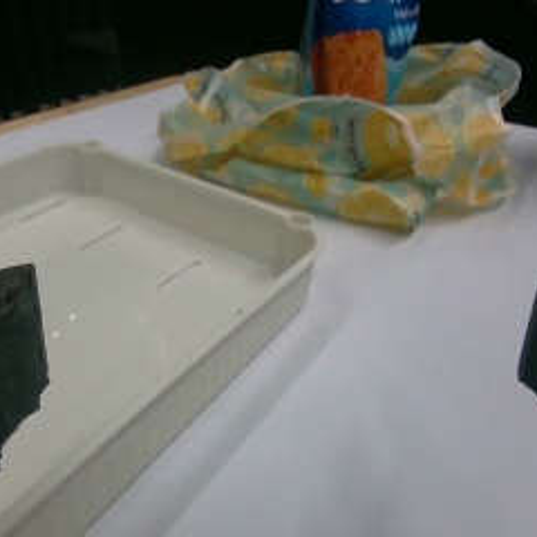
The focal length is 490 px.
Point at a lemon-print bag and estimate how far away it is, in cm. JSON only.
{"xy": [363, 162], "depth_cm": 33.3}
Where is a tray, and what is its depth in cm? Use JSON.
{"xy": [173, 262], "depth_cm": 27.9}
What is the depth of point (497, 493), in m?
0.17
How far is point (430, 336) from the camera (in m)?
0.24
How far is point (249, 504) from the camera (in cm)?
16.6
